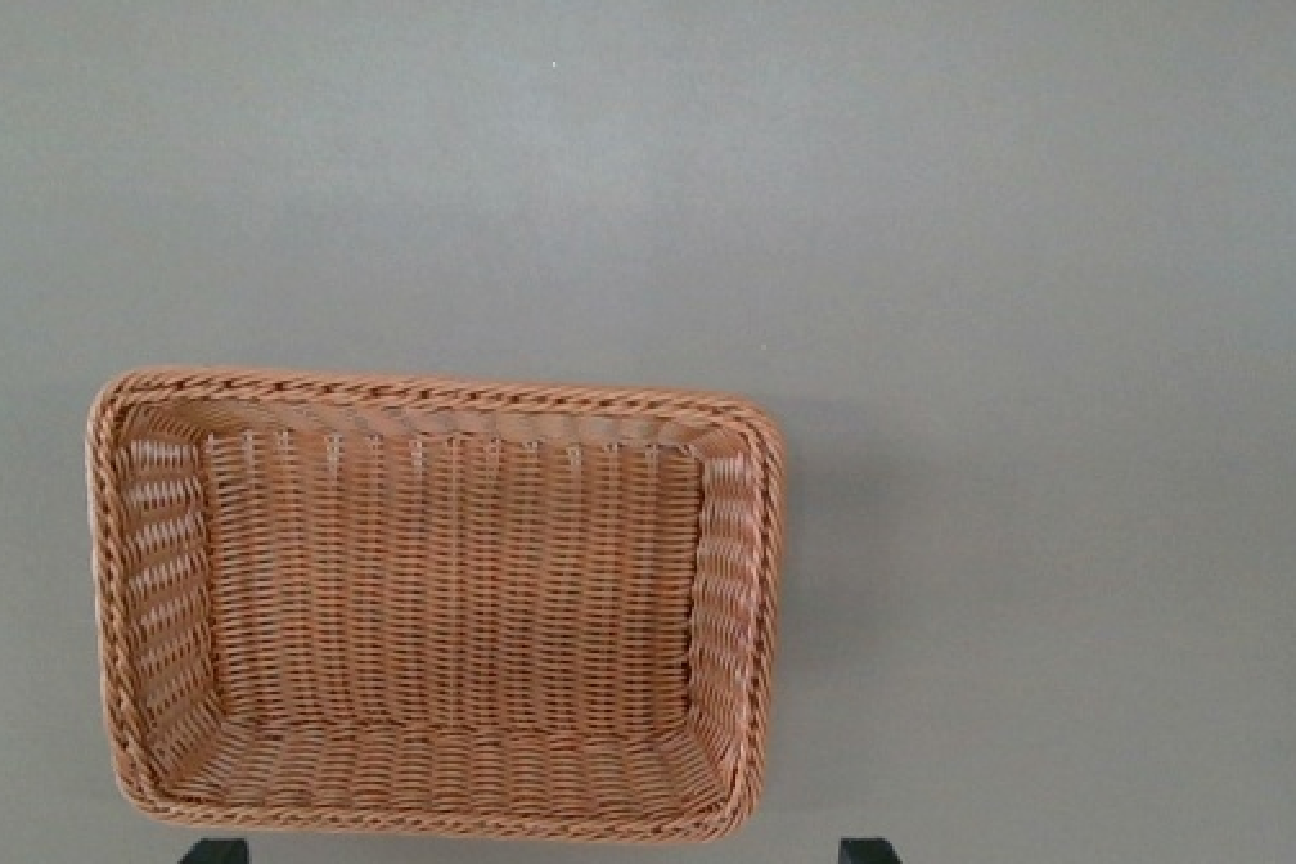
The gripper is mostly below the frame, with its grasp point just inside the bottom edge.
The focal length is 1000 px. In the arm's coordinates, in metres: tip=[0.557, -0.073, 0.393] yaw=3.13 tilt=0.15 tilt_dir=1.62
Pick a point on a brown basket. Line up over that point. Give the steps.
Brown basket: pixel (405, 603)
Where the gripper would land: (583, 437)
Offset right in the image ≈ -0.103 m
Offset up in the image ≈ -0.095 m
Image right, in the arm's axes = (cos(yaw), sin(yaw)) = (cos(3.13), sin(3.13)) = (-1.000, 0.012)
Image up, in the arm's axes = (-sin(yaw), cos(yaw)) = (-0.012, -1.000)
Move = offset right × image right + offset up × image up = -0.103 × (-1.000, 0.012) + (-0.095) × (-0.012, -1.000) = (0.104, 0.094) m
New position = tip + move = (0.557, -0.073) + (0.104, 0.094) = (0.661, 0.021) m
Distance to move = √(0.104² + 0.094²) = 0.140 m
Lined up before moving (within 0.02 m)? 0.140 ≥ 0.02, so no
